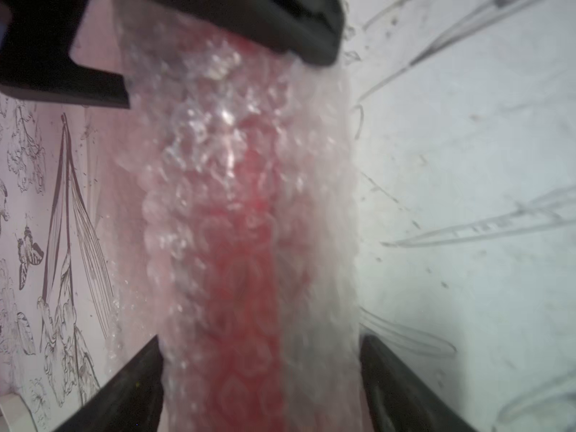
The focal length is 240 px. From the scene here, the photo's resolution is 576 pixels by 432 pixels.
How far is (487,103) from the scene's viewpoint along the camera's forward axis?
0.081 metres

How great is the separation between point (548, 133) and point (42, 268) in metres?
0.392

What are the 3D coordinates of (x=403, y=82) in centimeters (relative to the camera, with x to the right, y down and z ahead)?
(4.1, -4.5, 9.0)

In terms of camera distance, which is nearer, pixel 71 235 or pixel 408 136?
pixel 408 136

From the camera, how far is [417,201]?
9.0 centimetres

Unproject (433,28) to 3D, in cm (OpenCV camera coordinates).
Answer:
(4.9, -6.0, 8.6)

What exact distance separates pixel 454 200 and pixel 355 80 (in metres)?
0.055

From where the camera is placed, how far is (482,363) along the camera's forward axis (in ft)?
0.276

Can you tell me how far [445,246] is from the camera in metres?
0.087

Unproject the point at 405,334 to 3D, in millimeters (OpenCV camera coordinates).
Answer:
(43, 41, 94)

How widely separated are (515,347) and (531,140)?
0.193 feet

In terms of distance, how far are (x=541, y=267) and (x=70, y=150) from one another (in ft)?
1.029

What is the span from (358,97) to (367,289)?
0.071 metres

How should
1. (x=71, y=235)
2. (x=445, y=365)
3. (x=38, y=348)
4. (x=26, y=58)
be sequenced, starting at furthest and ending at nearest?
(x=38, y=348), (x=71, y=235), (x=445, y=365), (x=26, y=58)

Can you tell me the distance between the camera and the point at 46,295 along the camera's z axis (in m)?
0.244

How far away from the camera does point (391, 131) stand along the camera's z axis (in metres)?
0.093

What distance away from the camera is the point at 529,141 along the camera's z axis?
0.077 meters

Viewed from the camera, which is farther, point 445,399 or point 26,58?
point 445,399

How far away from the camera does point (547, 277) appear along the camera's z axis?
7.7cm

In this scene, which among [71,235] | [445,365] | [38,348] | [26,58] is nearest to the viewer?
[26,58]

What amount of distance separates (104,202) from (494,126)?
0.778 feet

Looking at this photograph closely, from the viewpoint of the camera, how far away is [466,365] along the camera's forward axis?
86mm

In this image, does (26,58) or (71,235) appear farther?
(71,235)
